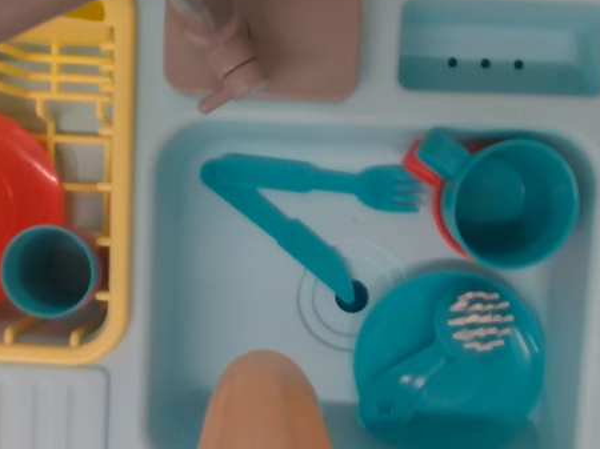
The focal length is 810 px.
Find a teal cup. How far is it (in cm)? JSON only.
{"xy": [51, 265], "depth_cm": 41.3}
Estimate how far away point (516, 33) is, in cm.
40.3
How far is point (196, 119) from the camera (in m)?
0.371
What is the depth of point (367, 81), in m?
0.365
